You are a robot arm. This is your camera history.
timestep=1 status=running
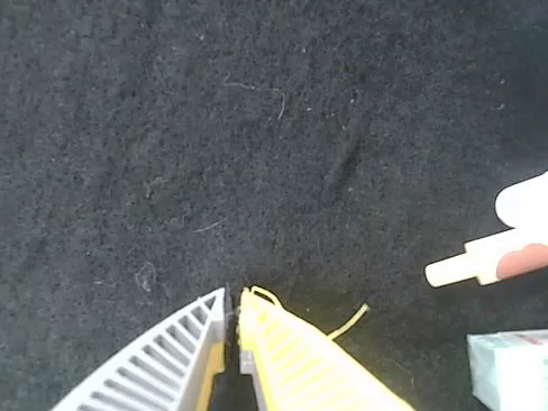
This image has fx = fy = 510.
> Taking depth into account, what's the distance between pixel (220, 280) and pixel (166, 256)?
My estimate is 1.5 centimeters.
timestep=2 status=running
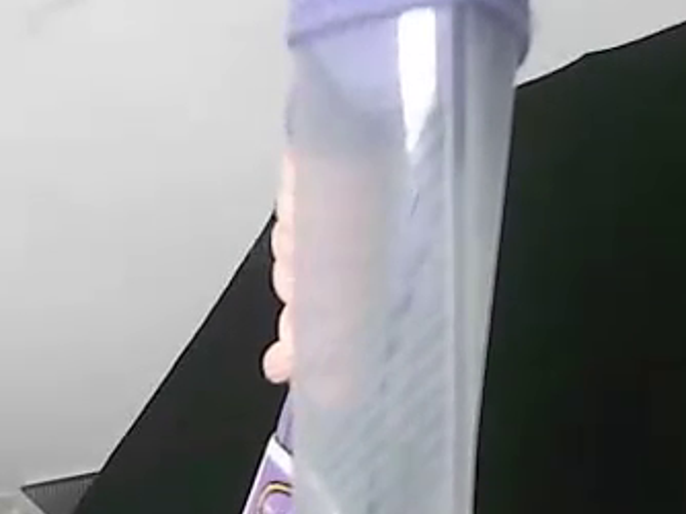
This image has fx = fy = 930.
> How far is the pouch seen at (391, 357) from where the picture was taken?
That's 12.2 centimeters.
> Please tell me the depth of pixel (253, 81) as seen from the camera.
101.0 centimeters from the camera.
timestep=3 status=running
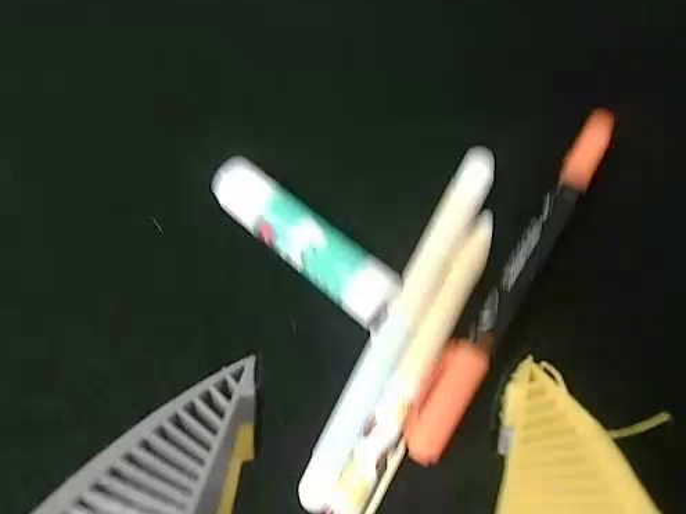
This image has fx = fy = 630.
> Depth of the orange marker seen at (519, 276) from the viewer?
23.3 centimeters, roughly.
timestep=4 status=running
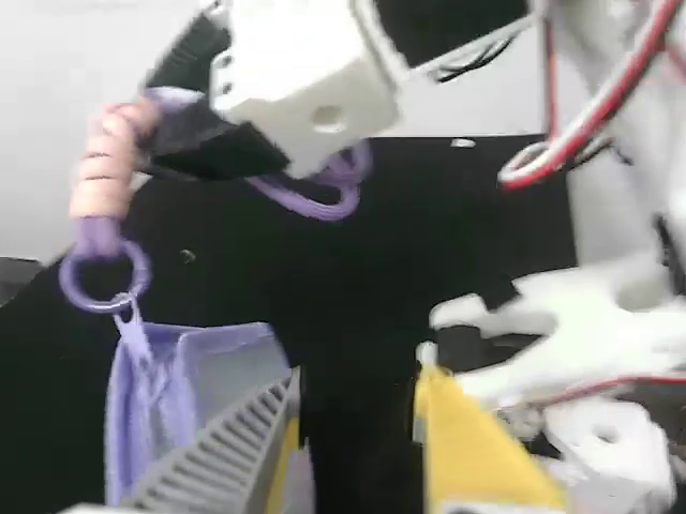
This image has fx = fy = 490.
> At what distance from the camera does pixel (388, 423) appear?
Looks like 34.7 centimeters.
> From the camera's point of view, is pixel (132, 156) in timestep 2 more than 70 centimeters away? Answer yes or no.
Yes
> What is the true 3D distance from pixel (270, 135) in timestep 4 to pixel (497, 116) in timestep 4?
They're about 58.4 centimeters apart.
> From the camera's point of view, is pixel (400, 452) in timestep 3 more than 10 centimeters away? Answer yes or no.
Yes
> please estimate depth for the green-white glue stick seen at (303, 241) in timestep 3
24.7 centimeters.
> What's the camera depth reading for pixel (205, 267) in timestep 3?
Looks like 25.2 centimeters.
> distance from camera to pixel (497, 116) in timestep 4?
65.8 centimeters or so.
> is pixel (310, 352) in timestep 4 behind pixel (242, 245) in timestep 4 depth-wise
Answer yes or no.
No
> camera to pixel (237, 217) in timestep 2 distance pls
Depth: 116.3 centimeters.
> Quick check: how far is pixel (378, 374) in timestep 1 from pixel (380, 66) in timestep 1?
I'd say 8.1 centimeters.
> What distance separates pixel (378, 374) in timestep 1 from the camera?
Somewhere near 13.2 centimeters.
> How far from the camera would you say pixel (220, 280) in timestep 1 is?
Maybe 13.3 centimeters.
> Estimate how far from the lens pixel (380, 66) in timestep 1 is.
About 13.9 centimeters from the camera.
